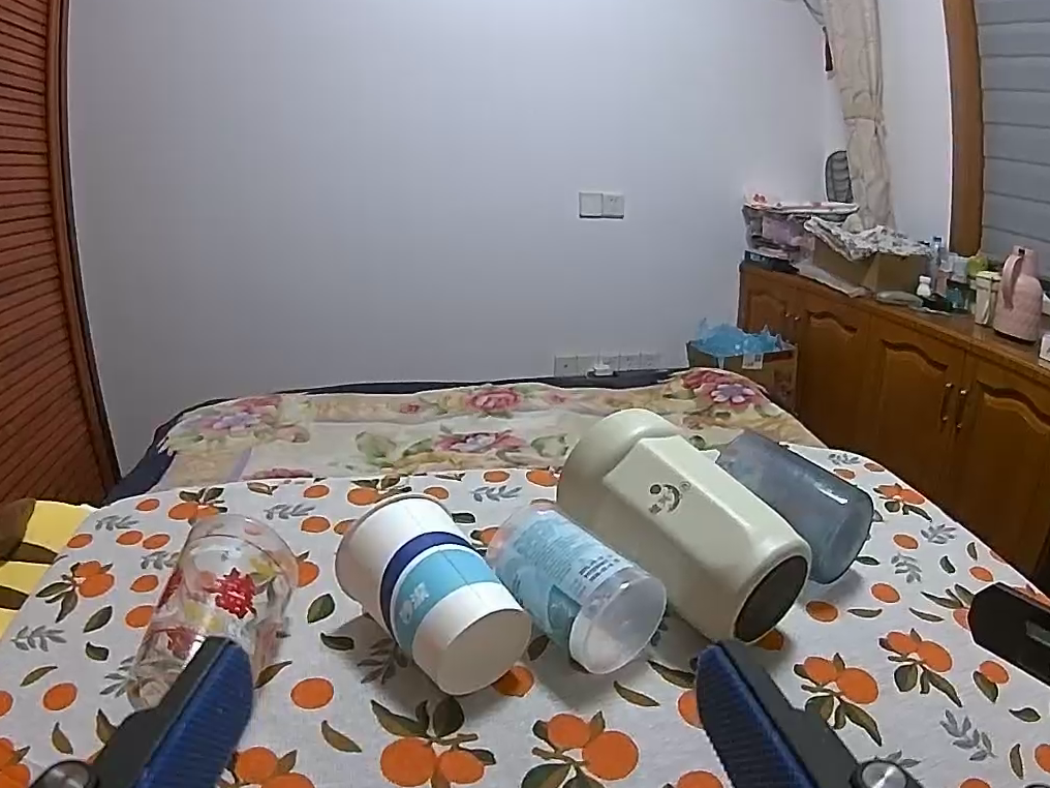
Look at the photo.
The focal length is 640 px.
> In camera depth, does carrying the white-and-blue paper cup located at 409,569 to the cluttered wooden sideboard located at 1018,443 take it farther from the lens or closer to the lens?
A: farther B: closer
A
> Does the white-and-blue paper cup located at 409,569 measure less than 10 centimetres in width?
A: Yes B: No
A
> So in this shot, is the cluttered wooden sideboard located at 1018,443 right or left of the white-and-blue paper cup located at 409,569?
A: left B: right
B
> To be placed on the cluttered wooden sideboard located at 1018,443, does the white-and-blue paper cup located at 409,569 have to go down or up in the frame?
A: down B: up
B
